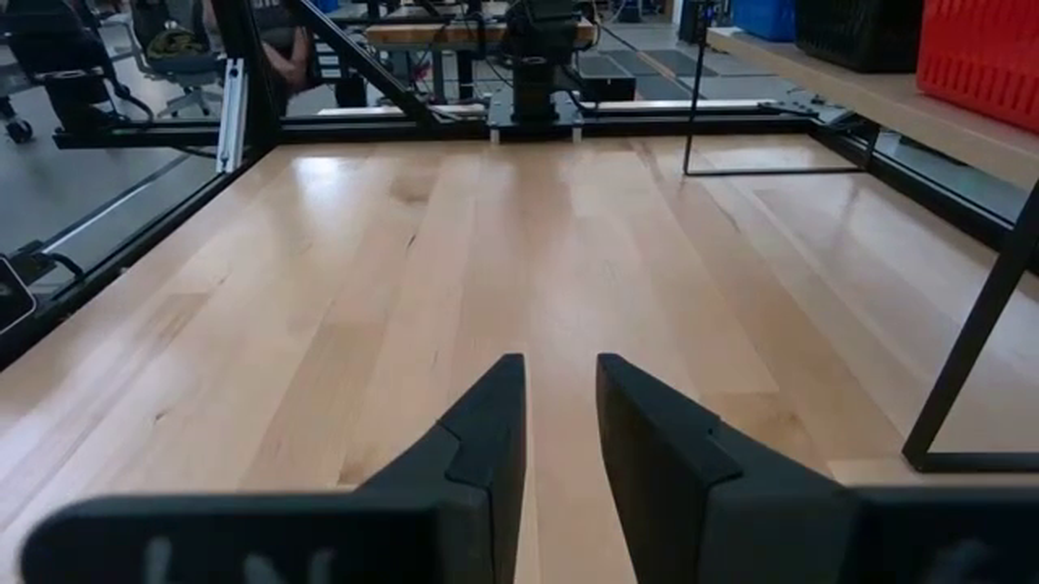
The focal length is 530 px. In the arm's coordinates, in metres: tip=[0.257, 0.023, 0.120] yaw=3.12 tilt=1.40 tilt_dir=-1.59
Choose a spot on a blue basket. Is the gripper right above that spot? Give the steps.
Blue basket: pixel (773, 25)
Where the gripper would land: below the picture
Offset right in the picture ≈ 0.195 m
Offset up in the picture ≈ 0.387 m
Picture right, in the arm's axes = (cos(yaw), sin(yaw)) = (cos(3.12), sin(3.12)) = (-1.000, 0.022)
Picture up, in the arm's axes = (-sin(yaw), cos(yaw)) = (-0.022, -1.000)
Move = offset right × picture right + offset up × picture up = 0.195 × (-1.000, 0.022) + 0.387 × (-0.022, -1.000) = (-0.204, -0.383) m
Target = tip + move = (0.257, 0.023) + (-0.204, -0.383) = (0.053, -0.360) m
Distance to move = √((-0.204)² + (-0.383)²) = 0.434 m
Lined up (within 0.02 m)? 0.434 ≥ 0.02, so no
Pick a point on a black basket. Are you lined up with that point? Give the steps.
Black basket: pixel (861, 33)
Where the gripper would land: below the picture
Offset right in the picture ≈ 0.196 m
Offset up in the picture ≈ 0.266 m
Picture right, in the arm's axes = (cos(yaw), sin(yaw)) = (cos(3.12), sin(3.12)) = (-1.000, 0.022)
Picture up, in the arm's axes = (-sin(yaw), cos(yaw)) = (-0.022, -1.000)
Move = offset right × picture right + offset up × picture up = 0.196 × (-1.000, 0.022) + 0.266 × (-0.022, -1.000) = (-0.202, -0.262) m
Target = tip + move = (0.257, 0.023) + (-0.202, -0.262) = (0.055, -0.239) m
Distance to move = √((-0.202)² + (-0.262)²) = 0.331 m
Lined up (within 0.02 m)? 0.331 ≥ 0.02, so no
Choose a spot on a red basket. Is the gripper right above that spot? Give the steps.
Red basket: pixel (979, 42)
Where the gripper would land: below the picture
Offset right in the picture ≈ 0.194 m
Offset up in the picture ≈ 0.170 m
Picture right, in the arm's axes = (cos(yaw), sin(yaw)) = (cos(3.12), sin(3.12)) = (-1.000, 0.022)
Picture up, in the arm's axes = (-sin(yaw), cos(yaw)) = (-0.022, -1.000)
Move = offset right × picture right + offset up × picture up = 0.194 × (-1.000, 0.022) + 0.170 × (-0.022, -1.000) = (-0.198, -0.166) m
Target = tip + move = (0.257, 0.023) + (-0.198, -0.166) = (0.059, -0.143) m
Distance to move = √((-0.198)² + (-0.166)²) = 0.258 m
Lined up (within 0.02 m)? 0.258 ≥ 0.02, so no
